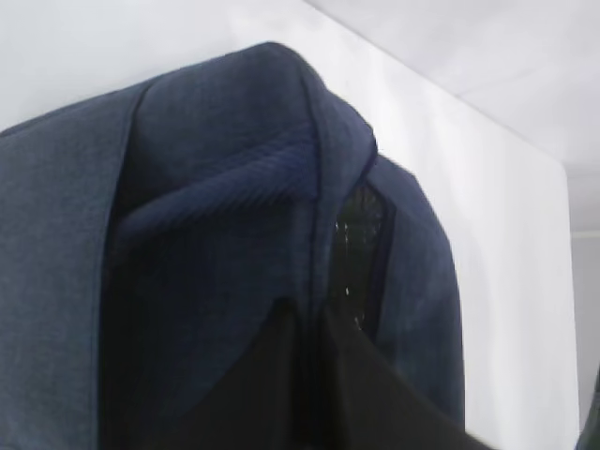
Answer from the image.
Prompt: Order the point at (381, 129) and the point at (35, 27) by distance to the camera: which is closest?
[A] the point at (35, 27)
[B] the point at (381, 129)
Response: [A] the point at (35, 27)

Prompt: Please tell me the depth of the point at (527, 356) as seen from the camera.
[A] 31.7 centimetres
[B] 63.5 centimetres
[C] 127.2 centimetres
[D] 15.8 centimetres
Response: [B] 63.5 centimetres

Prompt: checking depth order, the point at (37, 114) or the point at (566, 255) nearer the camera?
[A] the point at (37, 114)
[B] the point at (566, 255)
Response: [A] the point at (37, 114)

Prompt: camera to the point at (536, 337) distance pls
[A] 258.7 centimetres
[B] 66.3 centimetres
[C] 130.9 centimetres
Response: [B] 66.3 centimetres

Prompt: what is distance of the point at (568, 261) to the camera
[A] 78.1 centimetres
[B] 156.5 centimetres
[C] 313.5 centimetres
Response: [A] 78.1 centimetres

